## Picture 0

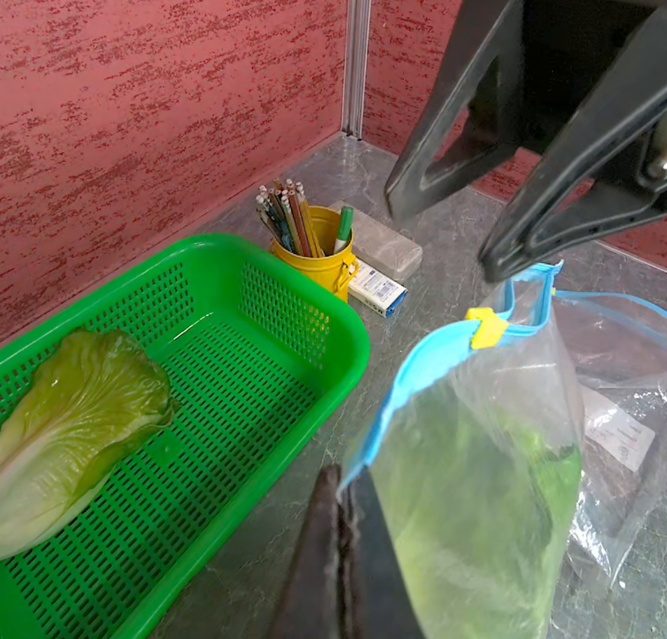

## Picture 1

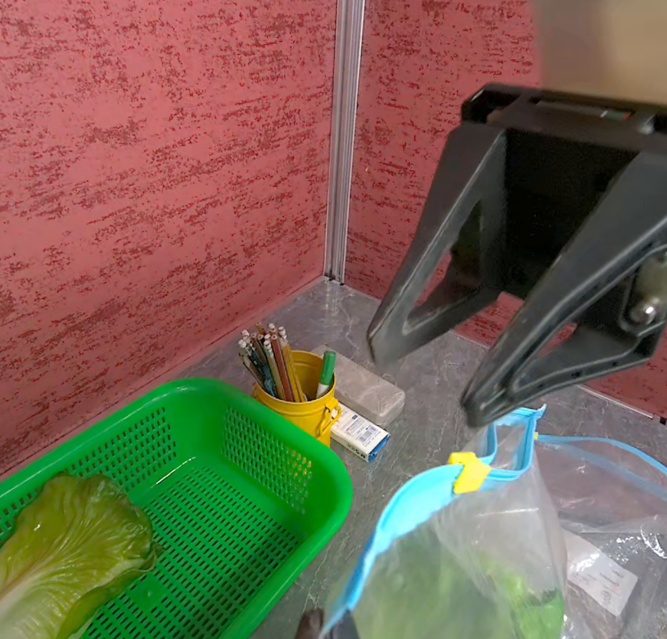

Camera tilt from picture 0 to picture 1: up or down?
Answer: Up.
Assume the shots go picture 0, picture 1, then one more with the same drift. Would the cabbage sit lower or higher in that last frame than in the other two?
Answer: Lower.
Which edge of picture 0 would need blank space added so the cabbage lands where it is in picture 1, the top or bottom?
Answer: Top.
